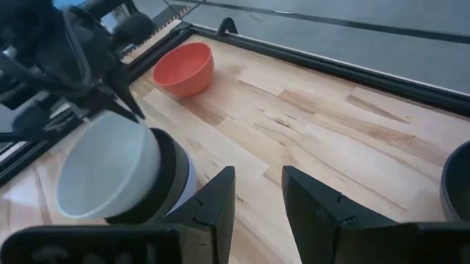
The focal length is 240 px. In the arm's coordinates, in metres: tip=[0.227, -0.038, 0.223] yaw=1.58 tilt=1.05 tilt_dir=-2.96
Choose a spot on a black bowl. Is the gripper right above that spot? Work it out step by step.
Black bowl: at (456, 172)
Going straight down, the gripper lands: below the picture
Gap right in the picture ≈ 0.177 m
Gap up in the picture ≈ 0.070 m
Picture right, in the arm's axes = (cos(yaw), sin(yaw)) = (cos(1.58), sin(1.58)) = (-0.009, 1.000)
Picture up, in the arm's axes = (-sin(yaw), cos(yaw)) = (-1.000, -0.009)
Move = gap right * picture right + gap up * picture up = 0.177 * (-0.009, 1.000) + 0.070 * (-1.000, -0.009) = (-0.072, 0.176) m
Target = tip + move = (0.227, -0.038) + (-0.072, 0.176) = (0.155, 0.138) m
Length of the move = sqrt((-0.072)^2 + 0.176^2) = 0.190 m
Lined up (within 0.02 m)? 0.190 >= 0.02, so no
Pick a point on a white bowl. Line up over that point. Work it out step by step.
White bowl: at (110, 171)
Going straight down, the gripper lands: below the picture
Gap right in the picture ≈ -0.243 m
Gap up in the picture ≈ 0.116 m
Picture right, in the arm's axes = (cos(yaw), sin(yaw)) = (cos(1.58), sin(1.58)) = (-0.009, 1.000)
Picture up, in the arm's axes = (-sin(yaw), cos(yaw)) = (-1.000, -0.009)
Move = gap right * picture right + gap up * picture up = -0.243 * (-0.009, 1.000) + 0.116 * (-1.000, -0.009) = (-0.114, -0.244) m
Target = tip + move = (0.227, -0.038) + (-0.114, -0.244) = (0.113, -0.282) m
Length of the move = sqrt((-0.114)^2 + (-0.244)^2) = 0.269 m
Lined up to begin with (within 0.02 m)? 0.269 >= 0.02, so no
